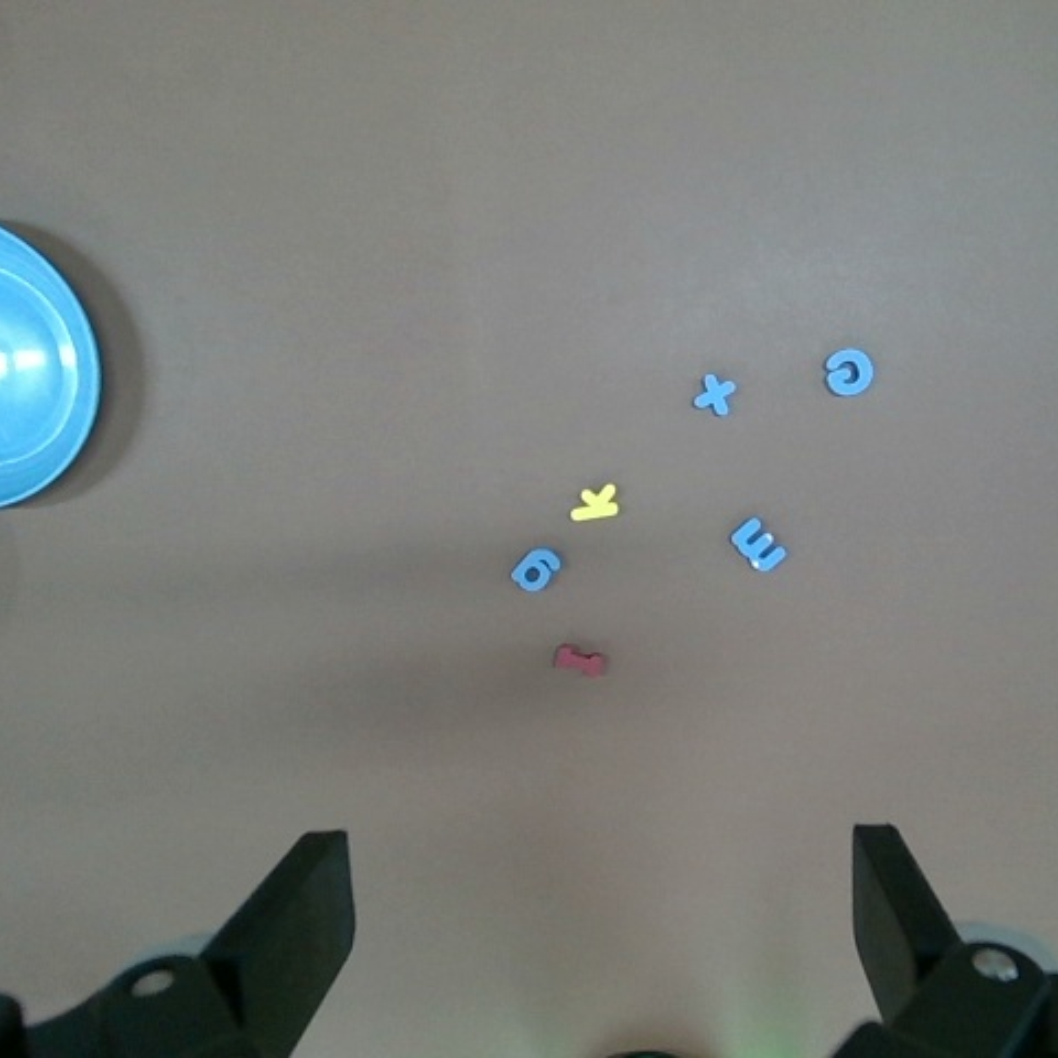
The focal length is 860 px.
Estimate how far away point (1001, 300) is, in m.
0.583
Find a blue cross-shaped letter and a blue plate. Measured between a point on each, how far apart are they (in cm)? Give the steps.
Blue cross-shaped letter: pixel (719, 391), depth ~ 59.1 cm
Blue plate: pixel (23, 353), depth ~ 58.7 cm
Gap in the image plane ~ 48.5 cm
Depth gap = 59.1 - 58.7 = 0.4 cm
Distance = sqrt(gap in the image plane**2 + depth gap**2) = sqrt(48.5**2 + 0.4**2) = 48.5 cm
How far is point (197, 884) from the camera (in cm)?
65.6
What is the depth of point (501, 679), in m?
0.628
